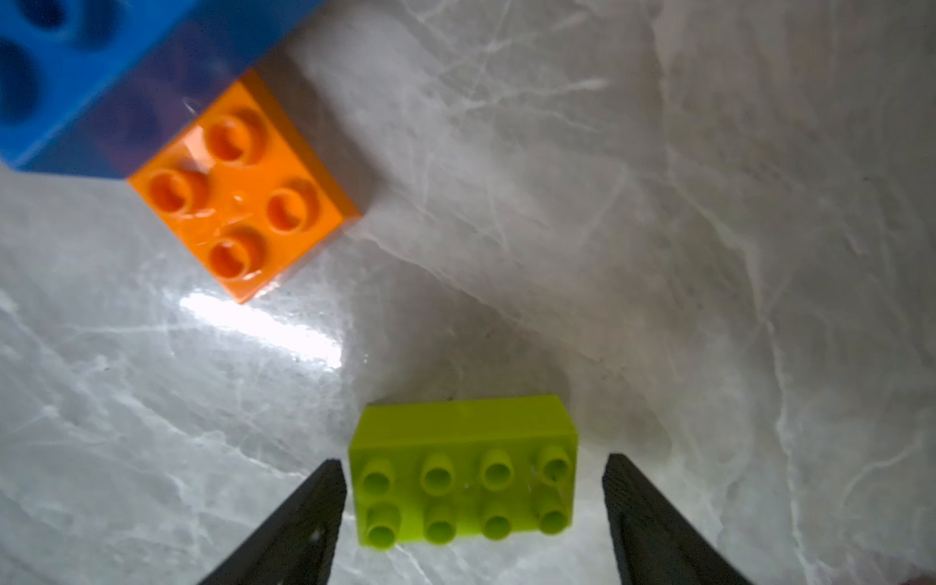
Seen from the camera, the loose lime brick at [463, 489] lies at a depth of 3.6in.
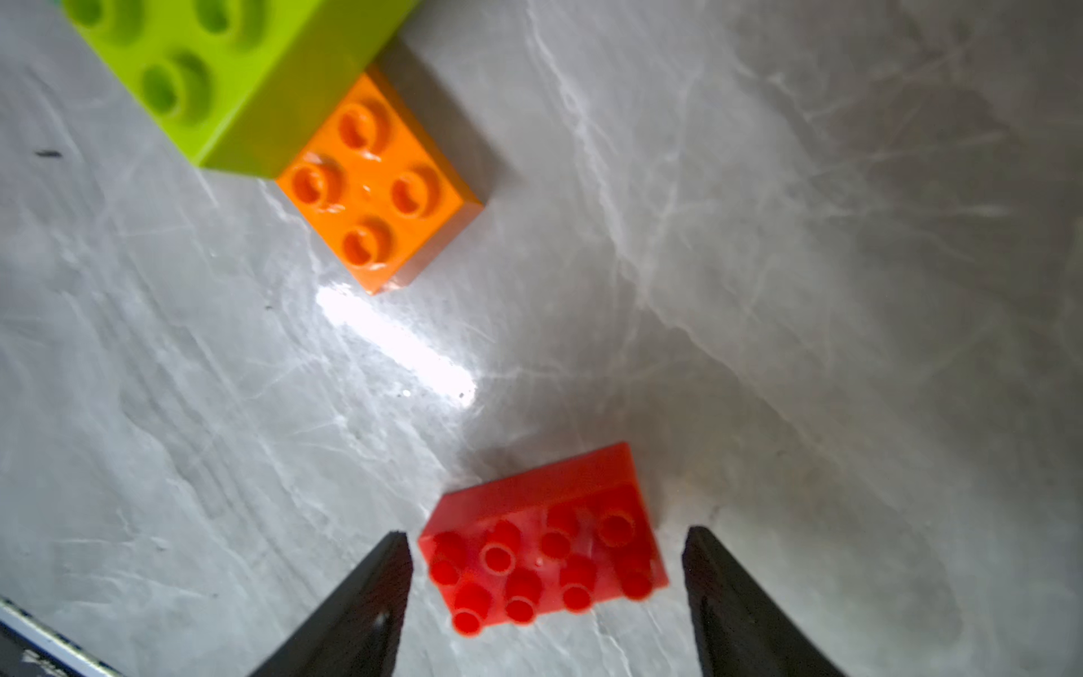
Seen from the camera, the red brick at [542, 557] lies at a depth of 3.8in.
